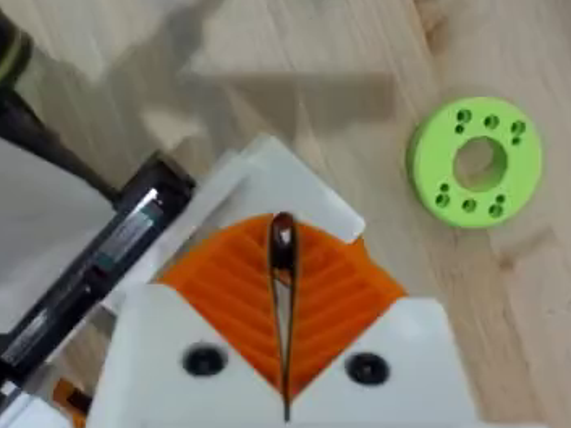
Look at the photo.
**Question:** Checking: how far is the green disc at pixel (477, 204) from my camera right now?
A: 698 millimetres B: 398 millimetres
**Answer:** B

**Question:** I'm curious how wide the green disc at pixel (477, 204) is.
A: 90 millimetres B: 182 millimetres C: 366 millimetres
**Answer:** A

